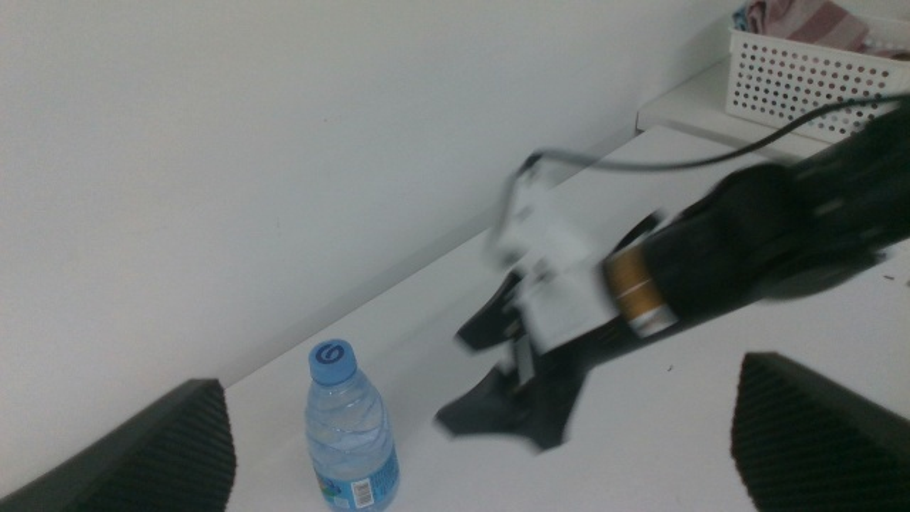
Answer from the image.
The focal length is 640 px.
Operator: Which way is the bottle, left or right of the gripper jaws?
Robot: left
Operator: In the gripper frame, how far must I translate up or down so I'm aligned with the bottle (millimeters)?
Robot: down by 214
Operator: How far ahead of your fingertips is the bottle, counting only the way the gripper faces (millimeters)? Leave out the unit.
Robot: 285
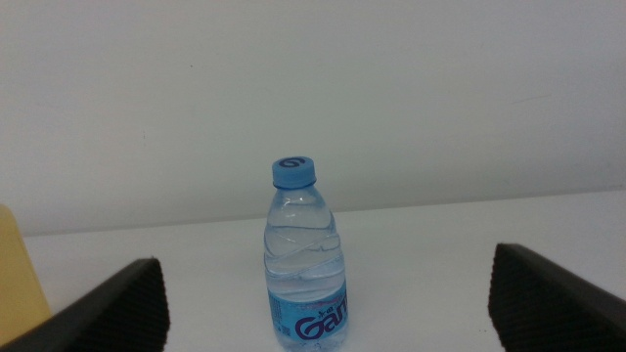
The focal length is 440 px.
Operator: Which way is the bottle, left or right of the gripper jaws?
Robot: left
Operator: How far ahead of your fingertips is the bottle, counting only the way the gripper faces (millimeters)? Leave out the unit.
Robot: 179
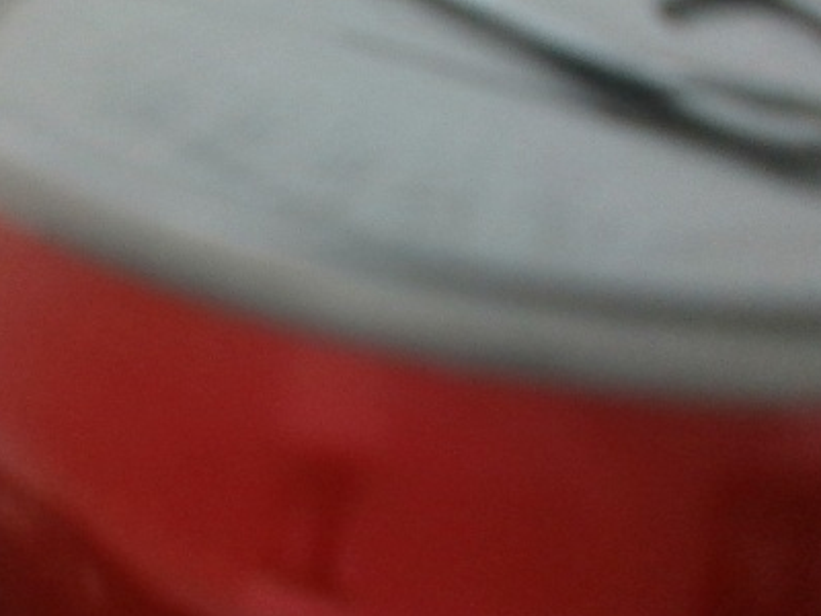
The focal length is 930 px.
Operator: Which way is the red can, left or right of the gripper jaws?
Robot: right
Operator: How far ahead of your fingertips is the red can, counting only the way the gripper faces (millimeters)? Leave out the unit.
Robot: 132
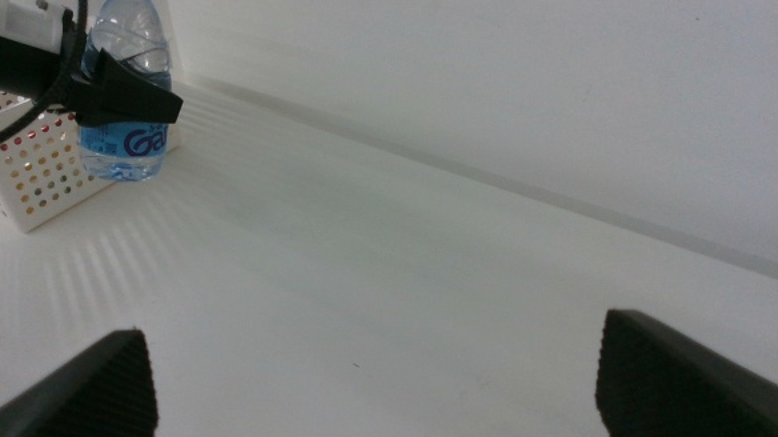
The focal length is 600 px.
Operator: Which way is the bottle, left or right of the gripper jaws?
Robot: left
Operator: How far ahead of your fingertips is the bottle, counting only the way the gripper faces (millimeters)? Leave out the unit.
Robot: 332
